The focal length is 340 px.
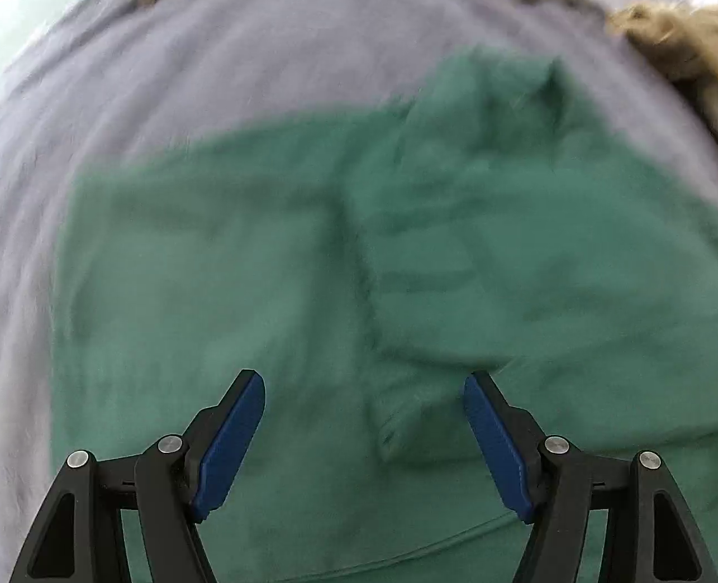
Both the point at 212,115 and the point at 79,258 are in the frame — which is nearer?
the point at 79,258

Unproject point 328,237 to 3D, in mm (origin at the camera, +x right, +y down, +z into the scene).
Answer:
(-14, -26, 163)

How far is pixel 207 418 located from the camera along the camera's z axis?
0.277 feet

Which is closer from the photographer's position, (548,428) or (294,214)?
(548,428)

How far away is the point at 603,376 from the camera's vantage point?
13.2 cm

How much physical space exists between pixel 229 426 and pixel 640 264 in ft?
0.692

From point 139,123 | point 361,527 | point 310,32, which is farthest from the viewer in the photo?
point 310,32

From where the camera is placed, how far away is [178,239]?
0.156m

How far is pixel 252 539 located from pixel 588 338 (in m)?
0.175

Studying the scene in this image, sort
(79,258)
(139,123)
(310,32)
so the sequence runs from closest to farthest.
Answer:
(79,258), (139,123), (310,32)

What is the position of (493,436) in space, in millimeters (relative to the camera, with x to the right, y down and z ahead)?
(38, 41, 86)

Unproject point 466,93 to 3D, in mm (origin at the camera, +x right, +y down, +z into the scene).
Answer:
(67, -123, 182)

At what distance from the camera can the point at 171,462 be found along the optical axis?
0.067m

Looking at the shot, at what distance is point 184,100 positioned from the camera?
0.196m

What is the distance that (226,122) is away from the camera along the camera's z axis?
188 mm

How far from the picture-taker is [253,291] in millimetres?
150

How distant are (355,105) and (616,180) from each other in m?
0.192

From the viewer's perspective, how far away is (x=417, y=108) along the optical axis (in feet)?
0.598

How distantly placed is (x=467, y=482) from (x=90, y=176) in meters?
0.277

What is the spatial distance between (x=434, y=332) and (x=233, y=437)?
9.4cm

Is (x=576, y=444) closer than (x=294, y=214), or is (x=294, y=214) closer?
(x=576, y=444)

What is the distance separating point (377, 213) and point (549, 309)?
96 millimetres

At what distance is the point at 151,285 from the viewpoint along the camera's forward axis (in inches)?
5.78
